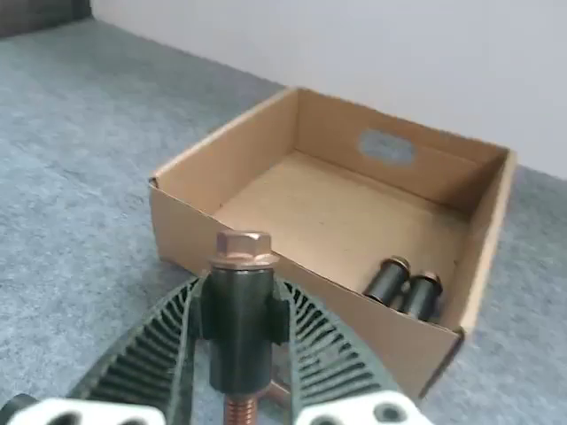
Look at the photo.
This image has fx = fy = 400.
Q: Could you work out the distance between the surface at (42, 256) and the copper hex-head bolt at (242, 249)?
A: Roughly 21 cm in a straight line.
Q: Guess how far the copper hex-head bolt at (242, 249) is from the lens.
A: 11 cm or so.
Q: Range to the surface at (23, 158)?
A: I'd say 35 cm.
